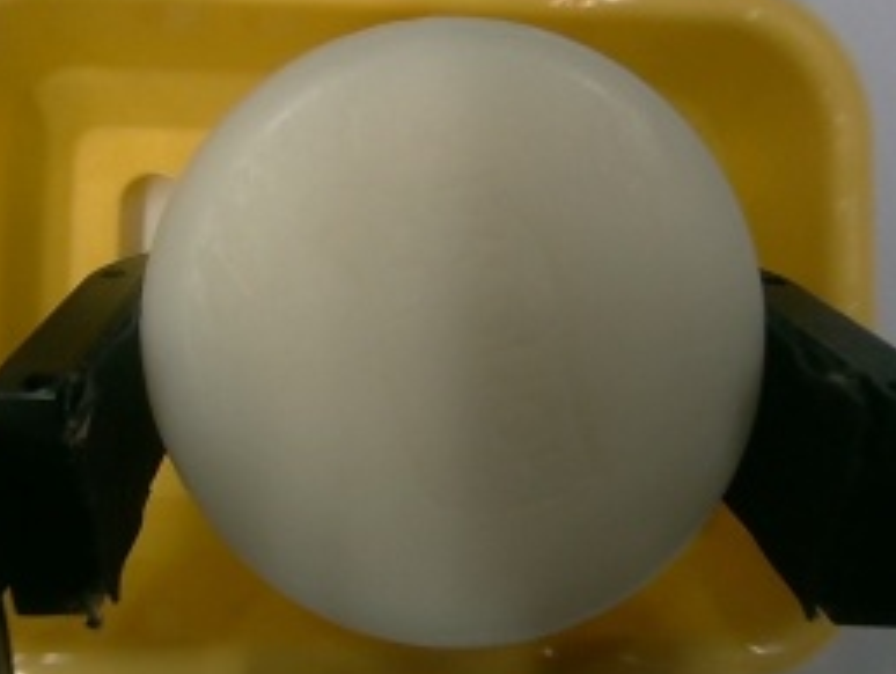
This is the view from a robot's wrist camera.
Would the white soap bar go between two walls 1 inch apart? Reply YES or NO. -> NO
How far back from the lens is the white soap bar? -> 2.6 inches
